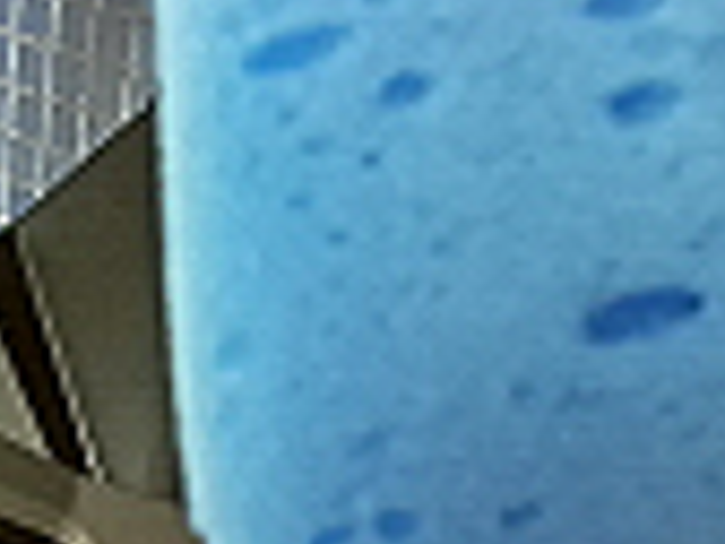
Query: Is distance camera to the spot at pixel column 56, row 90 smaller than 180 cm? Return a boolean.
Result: true
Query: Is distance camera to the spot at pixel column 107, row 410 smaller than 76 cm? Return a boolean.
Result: true
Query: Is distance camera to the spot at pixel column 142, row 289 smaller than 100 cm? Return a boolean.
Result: true
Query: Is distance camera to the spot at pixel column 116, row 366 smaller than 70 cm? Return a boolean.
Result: true
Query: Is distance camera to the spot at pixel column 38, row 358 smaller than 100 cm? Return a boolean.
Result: true
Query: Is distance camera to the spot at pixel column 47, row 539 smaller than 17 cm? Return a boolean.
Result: false
